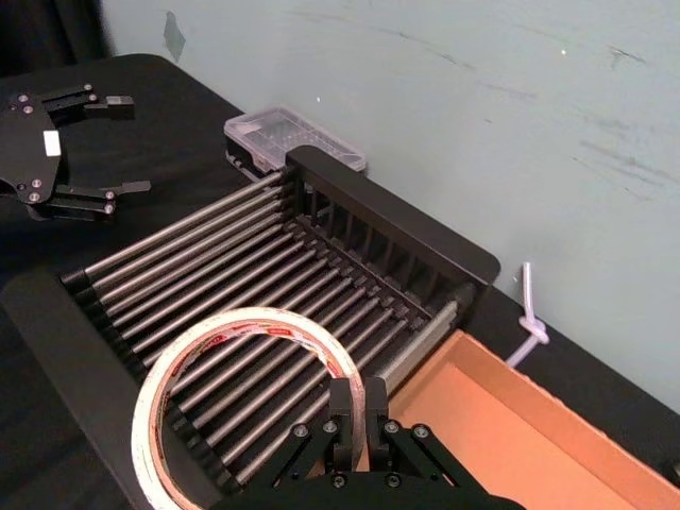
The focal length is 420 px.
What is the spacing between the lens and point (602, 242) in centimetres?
32.5

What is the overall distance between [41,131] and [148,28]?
0.56m

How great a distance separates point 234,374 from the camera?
0.31m

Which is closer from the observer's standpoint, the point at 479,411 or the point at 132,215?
the point at 479,411

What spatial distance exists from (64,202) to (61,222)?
0.591 feet

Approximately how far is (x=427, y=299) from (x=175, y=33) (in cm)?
60.7

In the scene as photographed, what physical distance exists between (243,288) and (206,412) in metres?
0.12

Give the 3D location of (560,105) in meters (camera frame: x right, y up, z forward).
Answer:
(0.158, 0.113, 0.302)

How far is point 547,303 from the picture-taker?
0.39 m

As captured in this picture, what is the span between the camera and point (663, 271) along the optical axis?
30.4 centimetres

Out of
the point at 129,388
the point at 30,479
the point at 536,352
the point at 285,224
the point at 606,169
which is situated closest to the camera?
the point at 129,388

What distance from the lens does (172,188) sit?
0.47m

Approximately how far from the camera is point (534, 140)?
12.86 inches

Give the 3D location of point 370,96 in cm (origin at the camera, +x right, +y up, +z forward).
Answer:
(2.8, 17.0, 42.9)

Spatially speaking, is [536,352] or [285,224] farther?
[285,224]

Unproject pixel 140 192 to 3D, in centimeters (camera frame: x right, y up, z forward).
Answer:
(-14.1, 4.8, 29.2)

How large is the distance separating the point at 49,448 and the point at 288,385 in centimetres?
16.2

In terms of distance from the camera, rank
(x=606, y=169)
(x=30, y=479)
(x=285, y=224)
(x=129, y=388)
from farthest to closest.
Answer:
(x=285, y=224) > (x=606, y=169) > (x=30, y=479) > (x=129, y=388)

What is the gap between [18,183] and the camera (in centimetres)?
26.3

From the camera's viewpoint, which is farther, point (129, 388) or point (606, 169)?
point (606, 169)

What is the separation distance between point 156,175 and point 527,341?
0.43m

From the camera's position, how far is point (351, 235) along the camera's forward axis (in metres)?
0.39

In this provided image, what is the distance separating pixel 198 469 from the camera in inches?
7.68
